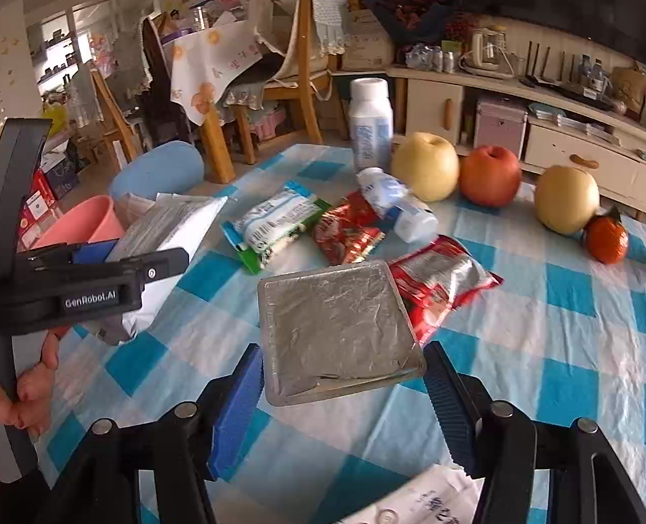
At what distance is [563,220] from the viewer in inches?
10.04

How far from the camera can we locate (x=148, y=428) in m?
0.067

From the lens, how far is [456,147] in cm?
123.4

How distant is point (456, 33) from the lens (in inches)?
40.95

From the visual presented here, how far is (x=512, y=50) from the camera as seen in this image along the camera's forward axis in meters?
0.995

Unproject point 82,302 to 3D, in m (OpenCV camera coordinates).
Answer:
(-0.116, 0.018, 0.114)

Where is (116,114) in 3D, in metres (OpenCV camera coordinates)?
(-1.166, -0.828, 1.301)

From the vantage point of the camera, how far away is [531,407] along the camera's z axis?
0.516 ft

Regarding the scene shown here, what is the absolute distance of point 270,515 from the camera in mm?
136

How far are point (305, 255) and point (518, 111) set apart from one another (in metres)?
1.200

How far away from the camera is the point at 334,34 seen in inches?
43.85

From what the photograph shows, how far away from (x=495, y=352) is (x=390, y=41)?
1.496 meters

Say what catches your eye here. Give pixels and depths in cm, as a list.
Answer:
- pink bin [82,224]: 39.2 cm
- green-and-white wrapper [273,224]: 30.0 cm
- flat silver foil packet [334,320]: 12.3 cm
- small bottle [399,204]: 28.3 cm
- white bottle [372,118]: 31.1 cm
- apple [490,176]: 29.1 cm

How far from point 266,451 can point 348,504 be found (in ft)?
0.204

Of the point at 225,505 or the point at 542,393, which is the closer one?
the point at 225,505

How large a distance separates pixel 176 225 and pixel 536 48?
64.74 inches

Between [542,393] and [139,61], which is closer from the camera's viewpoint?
[542,393]

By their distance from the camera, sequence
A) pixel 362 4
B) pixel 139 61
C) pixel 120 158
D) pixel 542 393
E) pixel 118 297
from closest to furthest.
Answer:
pixel 118 297 < pixel 542 393 < pixel 139 61 < pixel 362 4 < pixel 120 158
